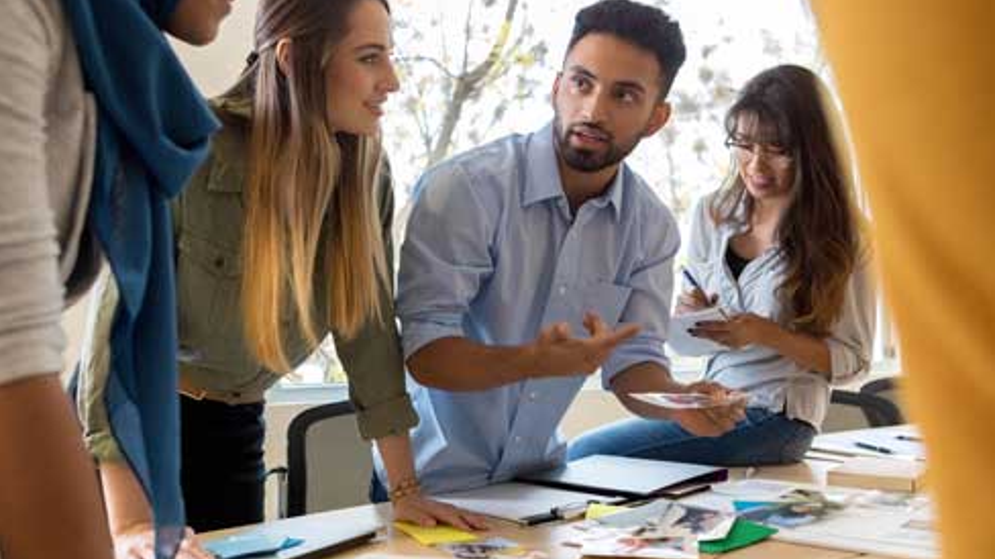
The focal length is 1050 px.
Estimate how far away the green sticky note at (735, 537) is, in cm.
149.3
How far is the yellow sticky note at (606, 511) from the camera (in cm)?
166.2
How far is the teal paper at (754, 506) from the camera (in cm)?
169.9
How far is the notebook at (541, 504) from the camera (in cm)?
175.0
